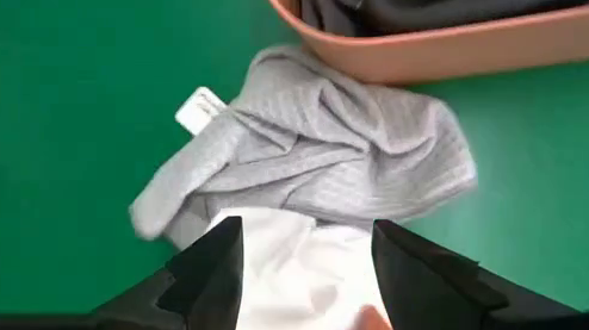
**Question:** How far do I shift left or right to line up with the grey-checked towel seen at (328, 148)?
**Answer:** right: 2.4 centimetres

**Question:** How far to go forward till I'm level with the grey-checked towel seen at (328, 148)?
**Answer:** about 13.5 centimetres

